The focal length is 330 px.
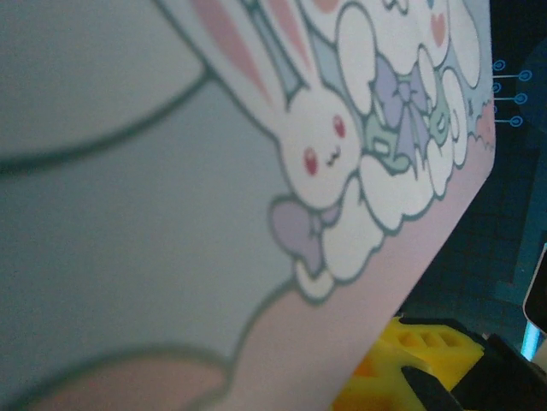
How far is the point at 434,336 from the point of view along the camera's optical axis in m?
0.160

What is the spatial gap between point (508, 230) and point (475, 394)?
51.4 cm

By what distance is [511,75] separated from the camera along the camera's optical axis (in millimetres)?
552

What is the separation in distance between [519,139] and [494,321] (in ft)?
1.049

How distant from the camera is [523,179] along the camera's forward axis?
0.553m

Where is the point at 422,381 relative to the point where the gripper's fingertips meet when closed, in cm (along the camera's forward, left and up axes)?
(-3.6, -2.5, 0.4)

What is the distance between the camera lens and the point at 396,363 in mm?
63

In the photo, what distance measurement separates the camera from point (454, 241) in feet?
2.021

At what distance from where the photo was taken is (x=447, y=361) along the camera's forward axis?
153 millimetres

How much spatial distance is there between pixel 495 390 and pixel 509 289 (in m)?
0.519

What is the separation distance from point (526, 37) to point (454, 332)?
0.598 metres

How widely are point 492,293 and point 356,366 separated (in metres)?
0.657

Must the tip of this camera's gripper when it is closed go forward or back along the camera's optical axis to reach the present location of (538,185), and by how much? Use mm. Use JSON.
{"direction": "forward", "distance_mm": 449}

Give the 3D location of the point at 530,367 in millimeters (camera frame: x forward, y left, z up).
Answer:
(154, -120, -76)

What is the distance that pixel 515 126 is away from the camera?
0.554 m

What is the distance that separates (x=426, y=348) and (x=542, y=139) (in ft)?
1.830

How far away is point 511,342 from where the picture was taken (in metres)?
0.577

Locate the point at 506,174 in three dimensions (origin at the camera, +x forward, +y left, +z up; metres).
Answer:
(0.565, -0.400, 0.053)

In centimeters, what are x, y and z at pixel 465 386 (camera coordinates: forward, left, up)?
(16.0, -9.4, -8.8)

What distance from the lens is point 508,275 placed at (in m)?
0.573

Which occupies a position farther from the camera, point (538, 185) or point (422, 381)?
point (538, 185)
